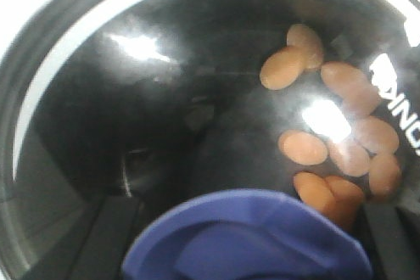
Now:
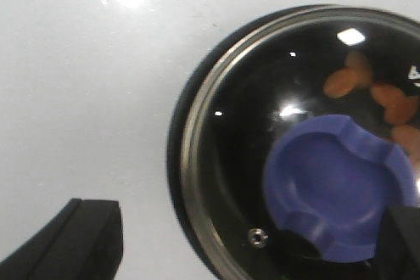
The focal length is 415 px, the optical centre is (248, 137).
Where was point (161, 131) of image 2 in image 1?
hidden
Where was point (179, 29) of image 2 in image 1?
out of view
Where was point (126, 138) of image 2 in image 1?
out of view
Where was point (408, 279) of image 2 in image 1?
on the gripper
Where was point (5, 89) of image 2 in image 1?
out of view
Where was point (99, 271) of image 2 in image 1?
on the gripper
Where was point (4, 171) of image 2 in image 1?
out of view
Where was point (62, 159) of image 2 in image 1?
out of view
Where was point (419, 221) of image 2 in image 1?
on the gripper
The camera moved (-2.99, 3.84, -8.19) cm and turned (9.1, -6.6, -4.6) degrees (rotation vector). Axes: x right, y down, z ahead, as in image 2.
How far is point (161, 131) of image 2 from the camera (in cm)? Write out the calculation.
In image 1: hidden, so can't triangulate
Depth ≈ 33.2 cm
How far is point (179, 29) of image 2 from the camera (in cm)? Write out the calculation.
In image 1: out of view, so can't triangulate
Depth ≈ 32.7 cm
